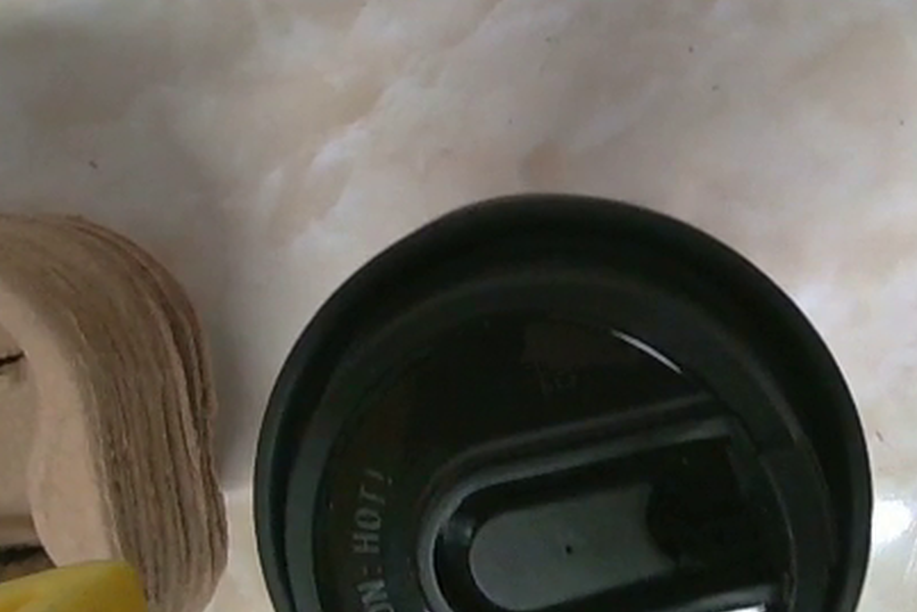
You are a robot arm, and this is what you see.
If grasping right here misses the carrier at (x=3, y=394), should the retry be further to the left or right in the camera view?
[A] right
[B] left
[B]
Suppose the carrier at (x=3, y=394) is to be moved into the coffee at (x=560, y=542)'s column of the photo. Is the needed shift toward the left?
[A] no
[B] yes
[A]
